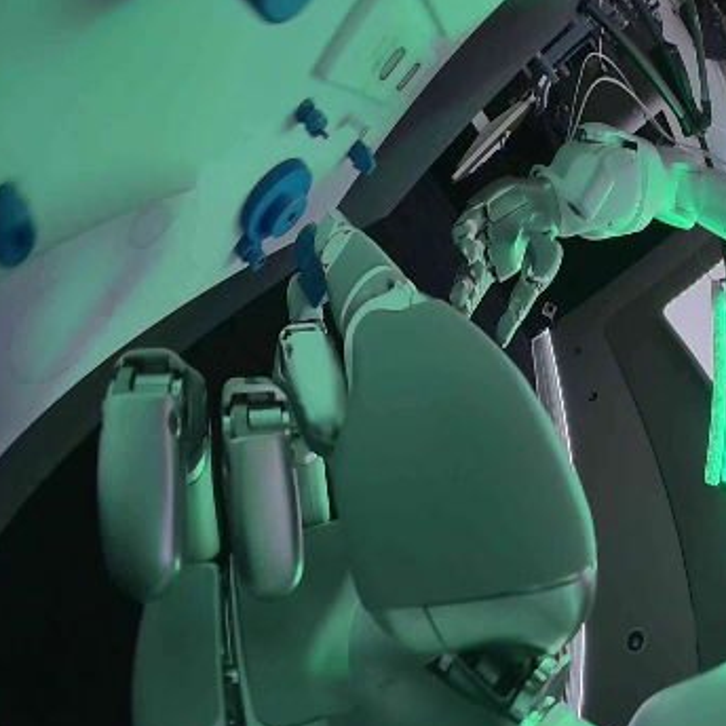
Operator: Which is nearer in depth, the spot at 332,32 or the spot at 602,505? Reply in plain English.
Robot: The spot at 332,32 is nearer.
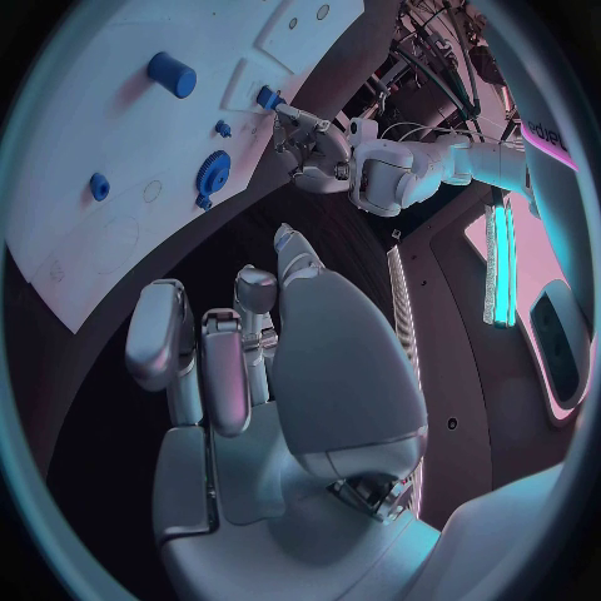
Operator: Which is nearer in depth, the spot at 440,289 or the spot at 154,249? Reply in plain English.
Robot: The spot at 154,249 is nearer.
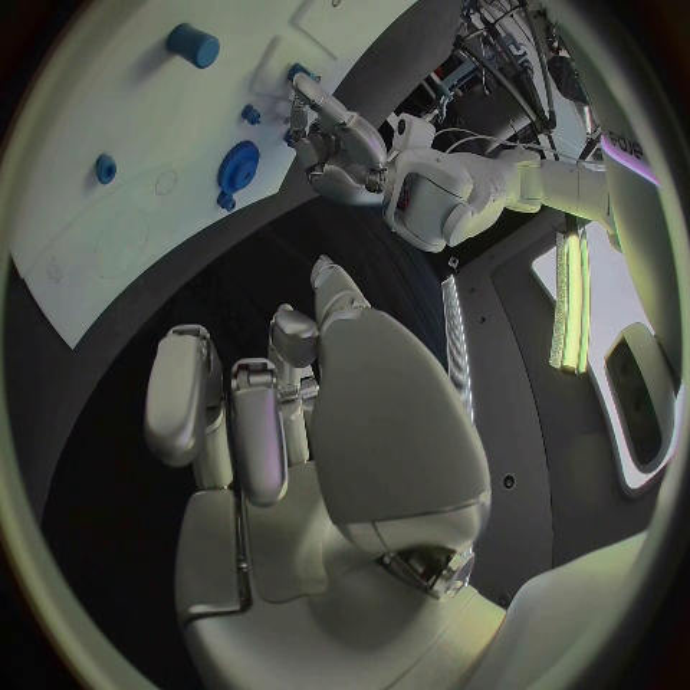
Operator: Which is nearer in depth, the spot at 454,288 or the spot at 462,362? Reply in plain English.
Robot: The spot at 462,362 is nearer.
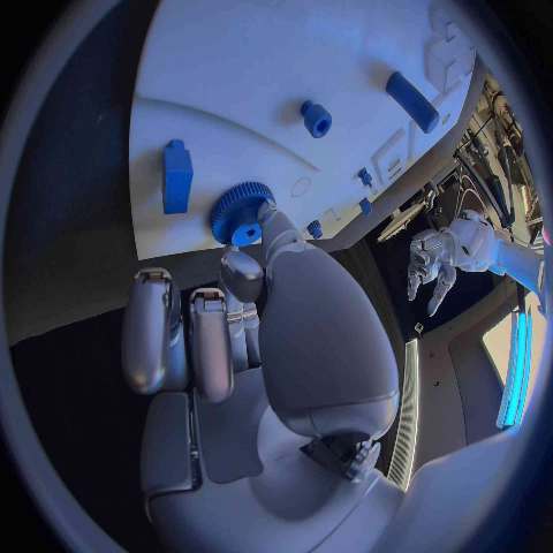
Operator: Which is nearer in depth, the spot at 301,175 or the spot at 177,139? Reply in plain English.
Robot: The spot at 177,139 is nearer.
